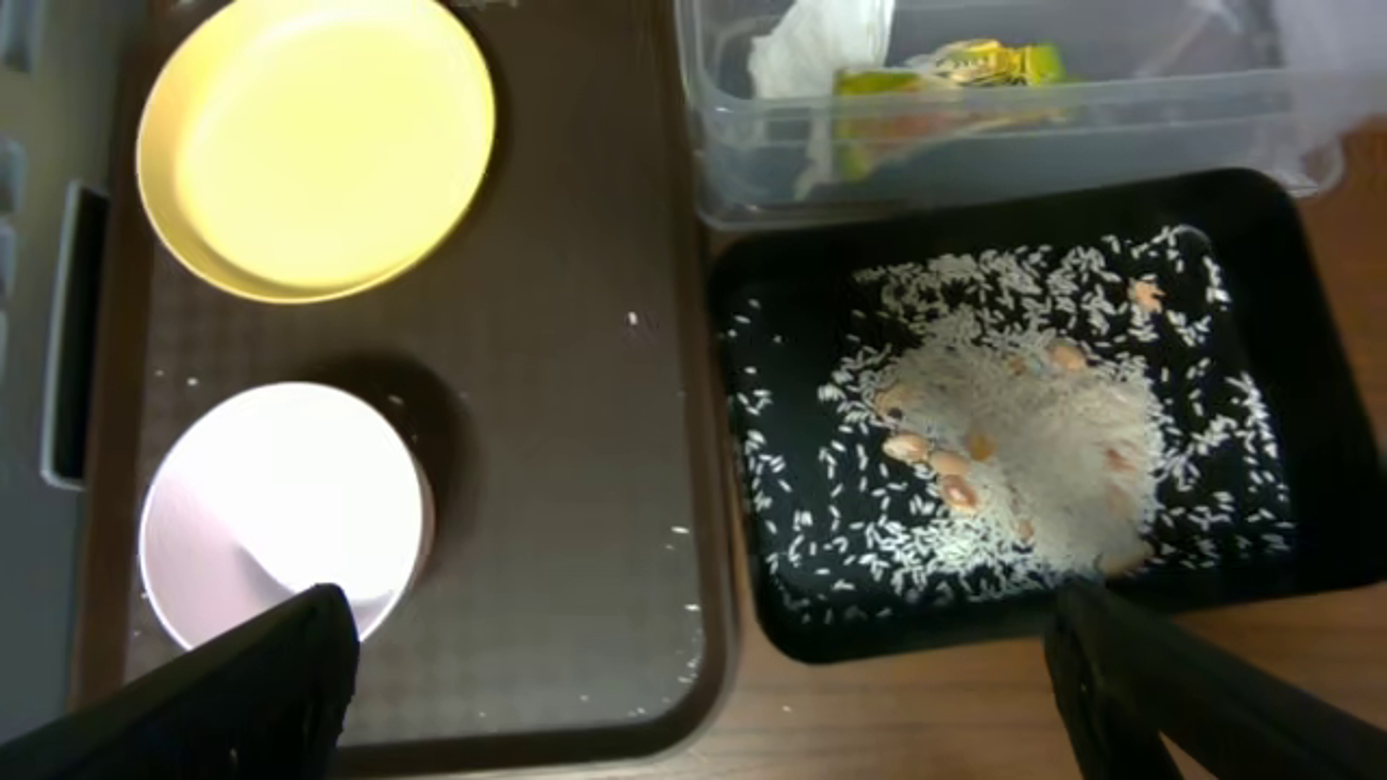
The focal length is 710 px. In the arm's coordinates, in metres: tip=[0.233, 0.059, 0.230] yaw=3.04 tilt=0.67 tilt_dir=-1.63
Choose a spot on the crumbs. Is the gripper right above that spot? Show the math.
Crumbs: at (1008, 443)
Going straight down, the gripper lands at: (707, 583)
Gap right in the image ~ 0.144 m
Gap up in the image ~ 0.065 m
Image right, in the arm's axes = (cos(yaw), sin(yaw)) = (cos(3.04), sin(3.04)) = (-0.995, 0.101)
Image up, in the arm's axes = (-sin(yaw), cos(yaw)) = (-0.101, -0.995)
Move = gap right * image right + gap up * image up = 0.144 * (-0.995, 0.101) + 0.065 * (-0.101, -0.995) = (-0.150, -0.050) m
New position = tip + move = (0.233, 0.059) + (-0.150, -0.050) = (0.083, 0.009) m
Length of the move = sqrt((-0.150)**2 + (-0.050)**2) = 0.158 m
Lined up (within 0.02 m)? 0.158 >= 0.02, so no
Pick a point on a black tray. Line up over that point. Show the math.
Black tray: at (1301, 434)
Going straight down, the gripper lands at: (707, 583)
Gap right in the image ~ 0.275 m
Gap up in the image ~ 0.067 m
Image right, in the arm's axes = (cos(yaw), sin(yaw)) = (cos(3.04), sin(3.04)) = (-0.995, 0.101)
Image up, in the arm's axes = (-sin(yaw), cos(yaw)) = (-0.101, -0.995)
Move = gap right * image right + gap up * image up = 0.275 * (-0.995, 0.101) + 0.067 * (-0.101, -0.995) = (-0.280, -0.039) m
New position = tip + move = (0.233, 0.059) + (-0.280, -0.039) = (-0.047, 0.020) m
Length of the move = sqrt((-0.280)**2 + (-0.039)**2) = 0.283 m
Lined up already (within 0.02 m)? 0.283 >= 0.02, so no
